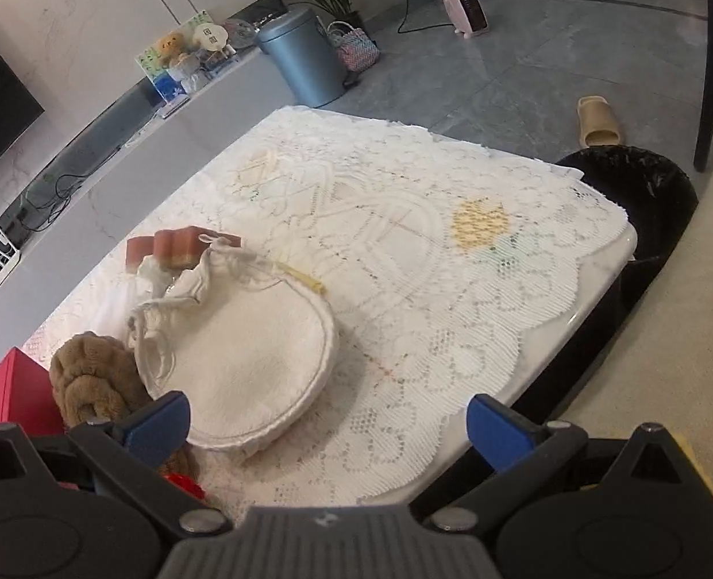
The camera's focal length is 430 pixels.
> Checking: how far is the spot at (x=474, y=60) from my camera right now, in cm?
139.2cm
> Checking: how far is the spot at (x=54, y=124) from my camera right now, in cm?
141.8cm
> Checking: how far is the spot at (x=555, y=208) from my camera right now, in cm?
29.1cm
> Checking: how far is the spot at (x=87, y=477) from my camera right now, in cm?
7.2cm
> Checking: how far is the spot at (x=472, y=226) from my camera right now, in cm?
31.6cm
> Checking: how far is the spot at (x=204, y=315) from my camera right now, in cm?
29.8cm
